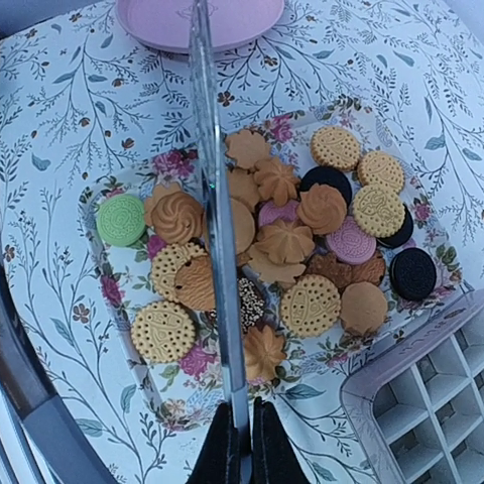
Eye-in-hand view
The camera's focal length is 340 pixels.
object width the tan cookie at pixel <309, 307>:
5 centimeters.
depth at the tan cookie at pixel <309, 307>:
25 centimeters.
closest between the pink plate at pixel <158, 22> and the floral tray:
The floral tray.
